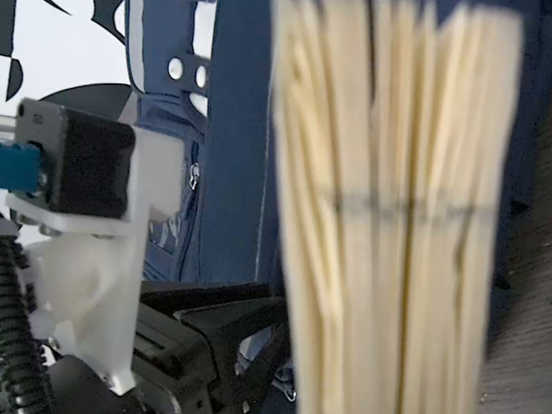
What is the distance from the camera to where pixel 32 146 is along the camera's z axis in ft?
0.625

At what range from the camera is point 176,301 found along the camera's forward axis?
248 millimetres

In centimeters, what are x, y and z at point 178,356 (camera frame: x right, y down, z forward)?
(-3.5, 5.3, 20.6)

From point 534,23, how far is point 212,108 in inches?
8.85

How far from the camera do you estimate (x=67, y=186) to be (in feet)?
0.606

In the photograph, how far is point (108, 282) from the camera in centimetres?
19.5

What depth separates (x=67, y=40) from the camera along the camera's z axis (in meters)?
0.761

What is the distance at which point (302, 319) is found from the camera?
0.062 m

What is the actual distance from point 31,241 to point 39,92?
0.709m

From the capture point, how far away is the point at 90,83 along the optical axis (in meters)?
0.838

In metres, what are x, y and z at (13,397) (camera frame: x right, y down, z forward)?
(-0.079, 0.056, 0.180)

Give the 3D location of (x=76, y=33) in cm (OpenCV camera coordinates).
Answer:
(-22.4, -18.4, 75.1)

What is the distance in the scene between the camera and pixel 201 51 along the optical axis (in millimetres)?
435

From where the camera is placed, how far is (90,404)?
0.674ft
